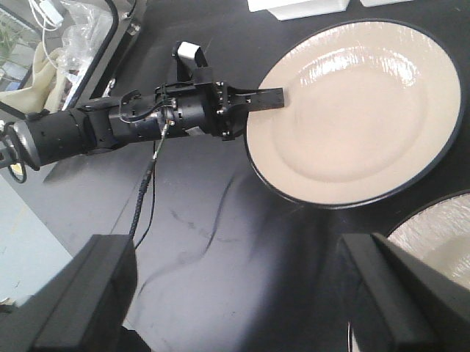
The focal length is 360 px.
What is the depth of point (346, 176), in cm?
36.3
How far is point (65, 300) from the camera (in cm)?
8.0
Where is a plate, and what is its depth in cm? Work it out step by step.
Location: (369, 119)
Endpoints: (250, 158), (456, 70)
Apparent size = sqrt((456 - 250)^2 + (158 - 70)^2) = 224 px
Real size: about 21.8 cm
Depth = focal length * real size / apparent size = 360 * 21.8 / 224 = 35.0 cm
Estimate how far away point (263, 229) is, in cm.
45.4
